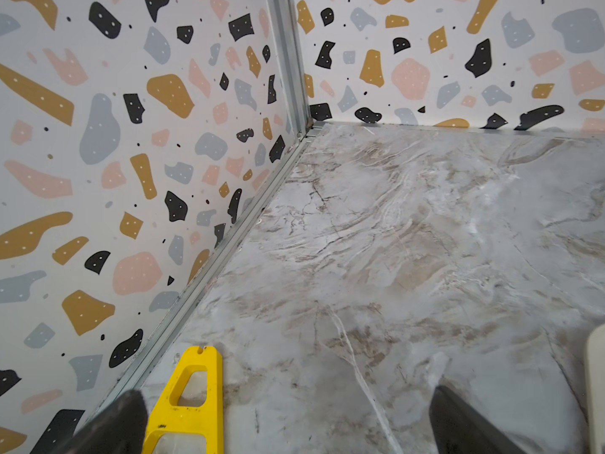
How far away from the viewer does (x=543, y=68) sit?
0.401 metres

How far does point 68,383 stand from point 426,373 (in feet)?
1.196

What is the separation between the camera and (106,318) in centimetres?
31.2

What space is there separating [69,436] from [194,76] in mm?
423

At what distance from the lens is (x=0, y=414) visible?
23.8 centimetres

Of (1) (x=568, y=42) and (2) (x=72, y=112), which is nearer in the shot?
(2) (x=72, y=112)

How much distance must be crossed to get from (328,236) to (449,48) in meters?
0.311

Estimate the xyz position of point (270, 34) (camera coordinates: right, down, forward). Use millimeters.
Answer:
(-55, -293, 478)

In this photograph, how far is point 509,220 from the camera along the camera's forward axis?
12.95 inches

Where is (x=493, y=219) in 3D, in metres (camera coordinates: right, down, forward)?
(0.216, -0.007, 0.334)

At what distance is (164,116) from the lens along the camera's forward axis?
341 millimetres

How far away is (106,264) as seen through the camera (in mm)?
305

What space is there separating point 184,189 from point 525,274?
1.316 ft

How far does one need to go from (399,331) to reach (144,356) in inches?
11.47

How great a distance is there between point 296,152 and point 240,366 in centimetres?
34.2

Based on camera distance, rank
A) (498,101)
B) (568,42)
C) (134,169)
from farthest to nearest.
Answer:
(498,101) > (568,42) > (134,169)

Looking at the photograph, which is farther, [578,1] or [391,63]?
[391,63]

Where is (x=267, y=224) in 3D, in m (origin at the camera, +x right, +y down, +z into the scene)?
(-0.050, -0.002, 0.390)

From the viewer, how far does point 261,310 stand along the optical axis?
304 mm

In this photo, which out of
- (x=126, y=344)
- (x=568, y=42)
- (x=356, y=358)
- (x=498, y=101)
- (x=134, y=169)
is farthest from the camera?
(x=498, y=101)

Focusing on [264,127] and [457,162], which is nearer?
[457,162]

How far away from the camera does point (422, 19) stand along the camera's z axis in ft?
1.364

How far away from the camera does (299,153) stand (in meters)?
0.496
